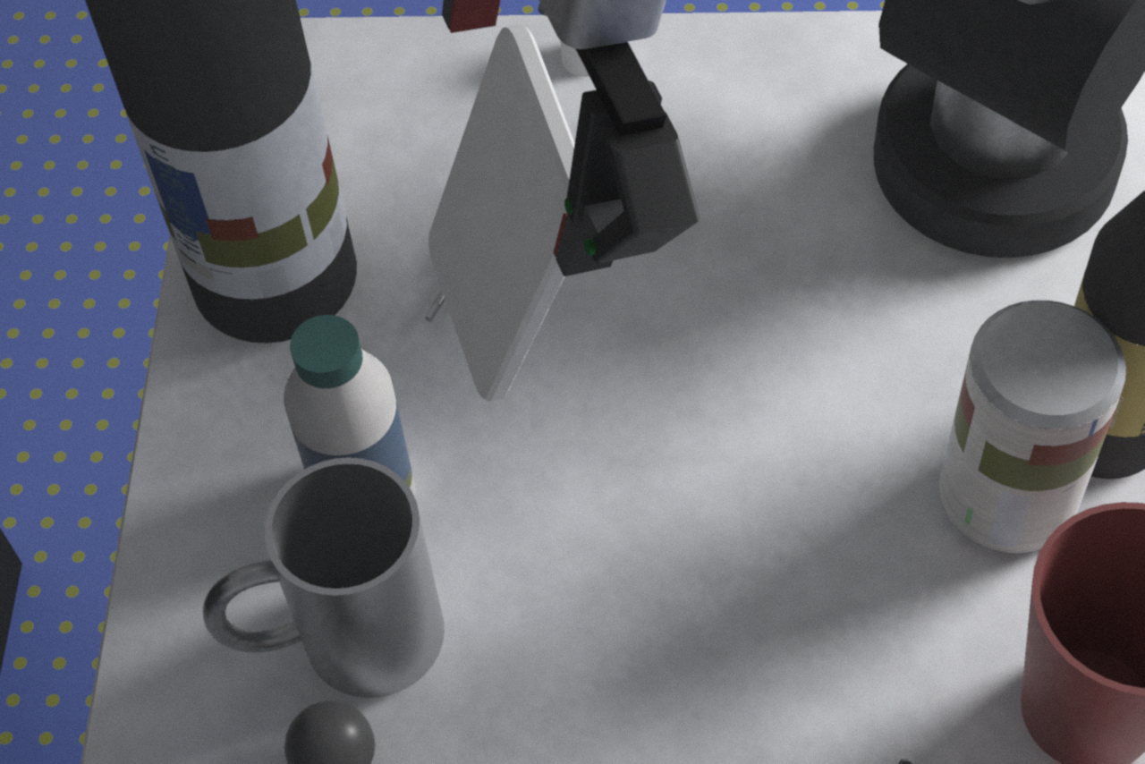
Now find how far the bottle seen at (343, 399) is from the phone seen at (504, 213). [mm] Digits only.
Answer: 251
Now find how far the can seen at (1029, 423) is from the ball seen at (329, 735). [mm] Digits only.
Answer: 328
Now find how far the surface at (1071, 56) is from the surface at (620, 272). [mm] Digits only.
Answer: 256
Now find how far the surface at (348, 461) is from the surface at (294, 502). [mm] Digits only.
Answer: 30
Now find how far the surface at (899, 24) is from the surface at (919, 73). [mm] Digits only.
Answer: 101
